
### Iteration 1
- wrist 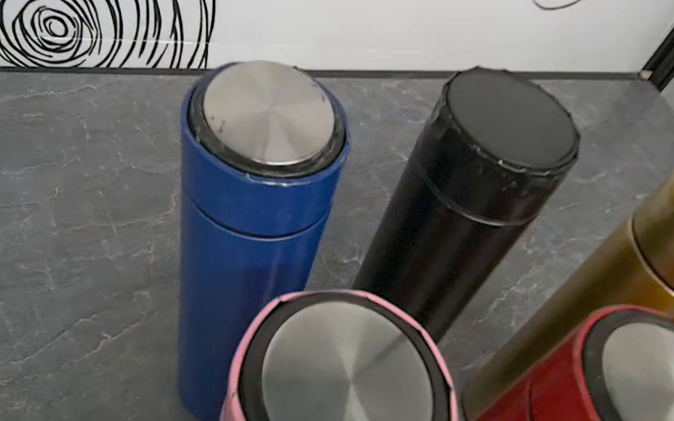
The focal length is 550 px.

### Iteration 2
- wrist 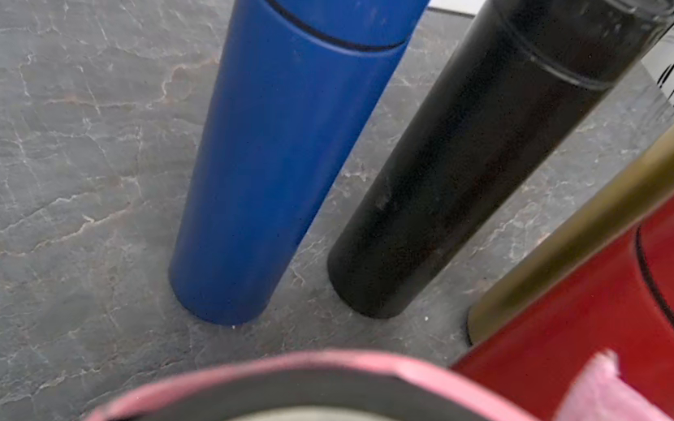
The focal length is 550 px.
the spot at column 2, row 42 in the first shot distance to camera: 20.2 inches
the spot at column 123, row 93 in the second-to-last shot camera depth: 20.1 inches

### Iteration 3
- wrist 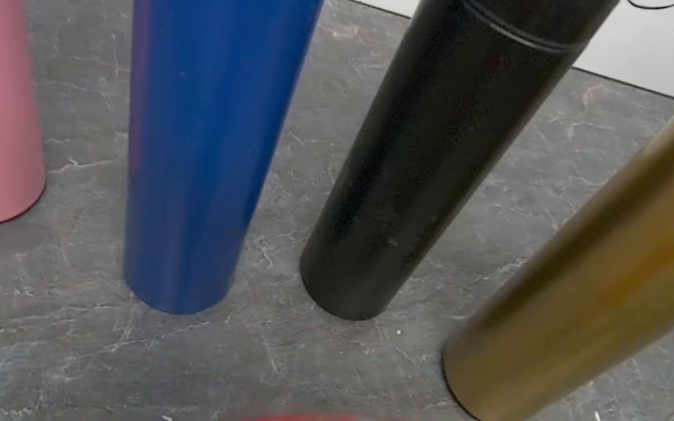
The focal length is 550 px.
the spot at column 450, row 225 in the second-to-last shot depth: 11.5 inches
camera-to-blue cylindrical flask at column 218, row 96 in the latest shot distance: 7.6 inches

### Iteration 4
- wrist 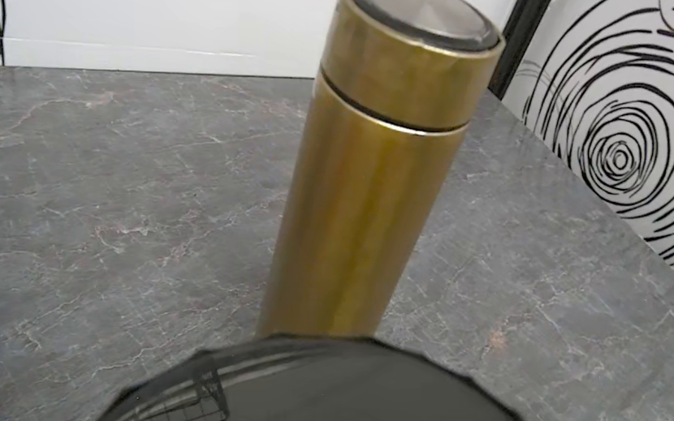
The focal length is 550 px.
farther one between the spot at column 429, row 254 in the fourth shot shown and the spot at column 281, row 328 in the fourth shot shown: the spot at column 429, row 254 in the fourth shot shown
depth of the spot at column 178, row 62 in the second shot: 16.8 inches
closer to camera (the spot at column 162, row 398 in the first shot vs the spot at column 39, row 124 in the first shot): the spot at column 162, row 398 in the first shot
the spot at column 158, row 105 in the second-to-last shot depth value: 7.9 inches
